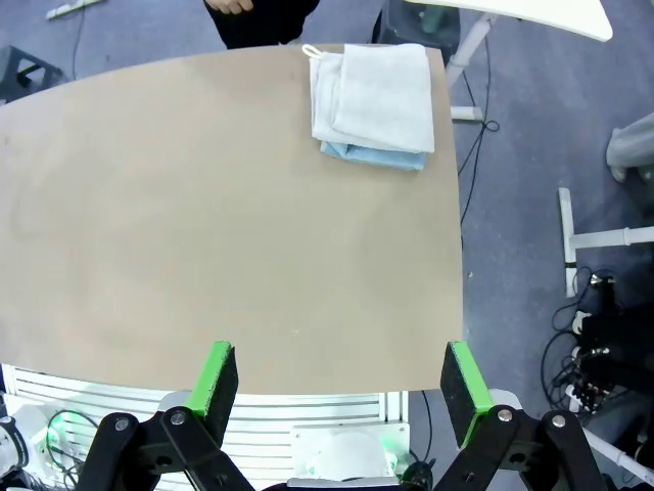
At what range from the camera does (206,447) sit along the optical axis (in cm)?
8.4

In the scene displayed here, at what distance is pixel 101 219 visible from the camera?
1.887 feet

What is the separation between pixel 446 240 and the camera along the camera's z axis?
1.895 feet

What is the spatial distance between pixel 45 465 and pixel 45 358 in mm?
353

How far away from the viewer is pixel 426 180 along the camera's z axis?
22.89 inches

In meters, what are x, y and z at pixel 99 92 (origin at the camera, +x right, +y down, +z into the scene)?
(-0.450, -0.316, 0.587)

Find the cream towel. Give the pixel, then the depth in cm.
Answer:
[374, 94], 55.0 cm

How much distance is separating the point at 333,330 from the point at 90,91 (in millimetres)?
658

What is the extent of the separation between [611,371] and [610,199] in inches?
34.16

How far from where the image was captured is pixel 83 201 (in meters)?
0.576

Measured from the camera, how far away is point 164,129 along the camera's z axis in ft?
1.911

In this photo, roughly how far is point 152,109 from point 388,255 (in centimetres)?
48.7

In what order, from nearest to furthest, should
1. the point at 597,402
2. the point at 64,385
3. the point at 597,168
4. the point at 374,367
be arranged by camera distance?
the point at 374,367
the point at 64,385
the point at 597,402
the point at 597,168

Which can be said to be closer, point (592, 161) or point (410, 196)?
point (410, 196)

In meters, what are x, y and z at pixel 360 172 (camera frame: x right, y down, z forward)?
(0.051, -0.128, 0.581)

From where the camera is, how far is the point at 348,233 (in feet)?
1.892

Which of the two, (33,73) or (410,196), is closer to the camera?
(410,196)

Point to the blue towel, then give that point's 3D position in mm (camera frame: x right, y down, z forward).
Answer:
(374, 157), at (72, -149, 563)

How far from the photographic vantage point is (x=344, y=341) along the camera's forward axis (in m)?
0.569
